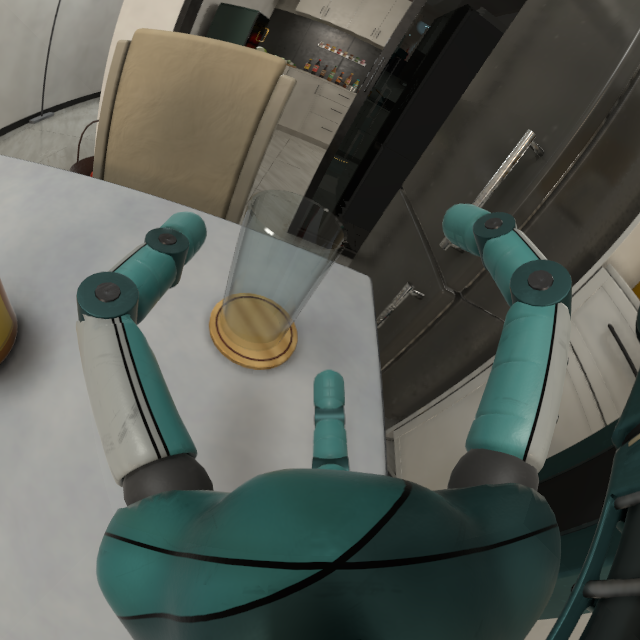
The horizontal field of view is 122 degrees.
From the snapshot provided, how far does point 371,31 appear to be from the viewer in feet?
7.906

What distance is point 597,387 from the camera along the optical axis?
0.437m

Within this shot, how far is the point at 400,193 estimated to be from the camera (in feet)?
3.632

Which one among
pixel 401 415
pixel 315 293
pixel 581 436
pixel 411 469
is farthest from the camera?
pixel 401 415

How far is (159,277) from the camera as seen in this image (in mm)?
85

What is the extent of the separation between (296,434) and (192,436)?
0.077 m

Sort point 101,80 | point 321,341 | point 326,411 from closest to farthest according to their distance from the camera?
point 326,411, point 321,341, point 101,80

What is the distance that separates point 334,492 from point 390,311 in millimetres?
783

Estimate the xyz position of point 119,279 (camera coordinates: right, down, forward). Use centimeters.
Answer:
(-5.6, -1.1, 7.1)

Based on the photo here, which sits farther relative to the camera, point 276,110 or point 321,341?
point 276,110

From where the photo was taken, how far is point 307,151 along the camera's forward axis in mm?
3132

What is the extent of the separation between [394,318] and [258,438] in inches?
28.12

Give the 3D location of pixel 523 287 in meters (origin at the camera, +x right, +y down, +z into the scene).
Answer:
(0.054, -0.009, 0.067)

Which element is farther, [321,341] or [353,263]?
[353,263]

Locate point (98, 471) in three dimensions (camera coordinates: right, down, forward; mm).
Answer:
(-137, 93, 134)

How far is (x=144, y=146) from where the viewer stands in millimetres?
490

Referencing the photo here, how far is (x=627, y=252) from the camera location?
17.60 inches

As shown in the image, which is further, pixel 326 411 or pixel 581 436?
pixel 581 436

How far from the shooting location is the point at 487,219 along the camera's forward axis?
94 mm

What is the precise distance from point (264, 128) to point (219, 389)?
1.632ft

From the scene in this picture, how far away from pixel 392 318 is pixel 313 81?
344.6 cm

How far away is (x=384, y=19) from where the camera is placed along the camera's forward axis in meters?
2.266

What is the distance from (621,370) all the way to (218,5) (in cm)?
321.5
